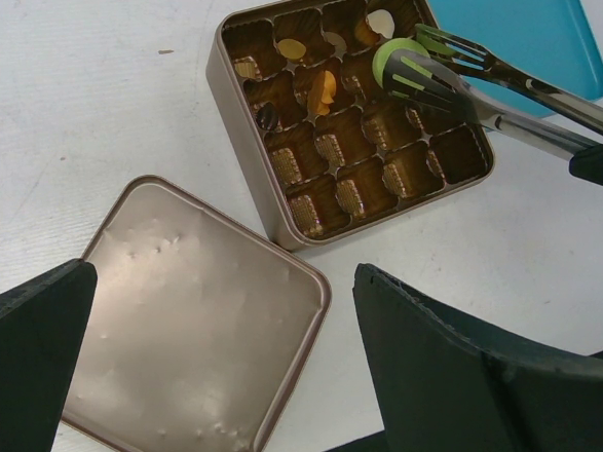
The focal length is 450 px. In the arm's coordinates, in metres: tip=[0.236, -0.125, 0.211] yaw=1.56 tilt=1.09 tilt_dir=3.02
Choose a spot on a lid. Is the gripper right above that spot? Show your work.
Lid: at (194, 308)
Where the gripper would land: (178, 292)
Offset right in the picture ≈ 0.013 m
Offset up in the picture ≈ -0.012 m
Picture right, in the arm's axes = (cos(yaw), sin(yaw)) = (cos(1.56), sin(1.56)) = (0.011, 1.000)
Picture up, in the arm's axes = (-sin(yaw), cos(yaw)) = (-1.000, 0.011)
Move = offset right * picture right + offset up * picture up = 0.013 * (0.011, 1.000) + (-0.012) * (-1.000, 0.011) = (0.012, 0.013) m
Target = tip + move = (0.236, -0.125) + (0.012, 0.013) = (0.248, -0.112) m
Distance to move = sqrt(0.012^2 + 0.013^2) = 0.018 m
Lined up (within 0.02 m)? 0.018 < 0.02, so yes
